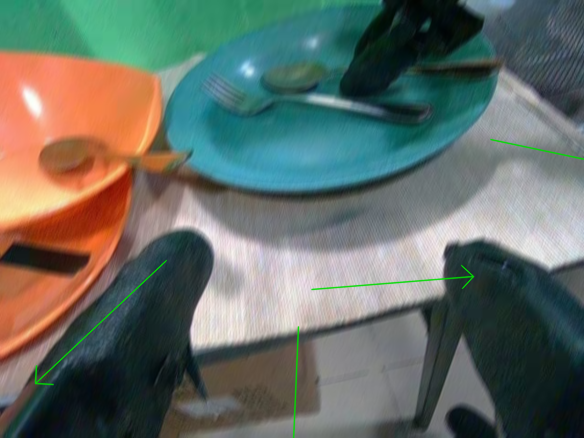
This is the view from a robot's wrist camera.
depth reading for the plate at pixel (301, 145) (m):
0.257
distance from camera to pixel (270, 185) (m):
0.194
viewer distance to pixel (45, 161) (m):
0.271
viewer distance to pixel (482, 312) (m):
0.081
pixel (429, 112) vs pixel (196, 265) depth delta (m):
0.145
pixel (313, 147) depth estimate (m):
0.254
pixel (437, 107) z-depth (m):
0.236
